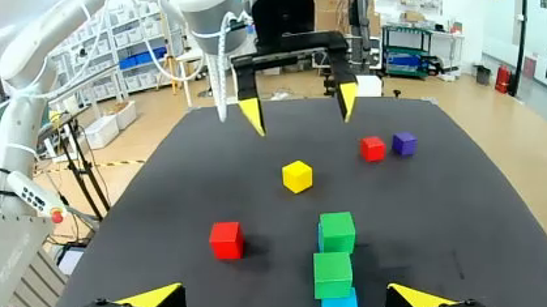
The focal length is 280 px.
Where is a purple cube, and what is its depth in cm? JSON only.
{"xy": [405, 143], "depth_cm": 44.0}
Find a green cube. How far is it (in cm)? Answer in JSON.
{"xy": [332, 267], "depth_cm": 21.8}
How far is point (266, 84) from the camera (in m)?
3.547
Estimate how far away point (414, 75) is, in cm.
359.9
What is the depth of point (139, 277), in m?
0.281
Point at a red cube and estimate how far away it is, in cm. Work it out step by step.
Position in the image: (227, 237)
Endpoints: (227, 222), (227, 259)
Size in the image = 259 - 222 = 37 px
Actual size ≈ 4.2 cm
Distance from the camera = focal length · actual size / size in the image = 280 · 4.2 / 37 = 31.8 cm
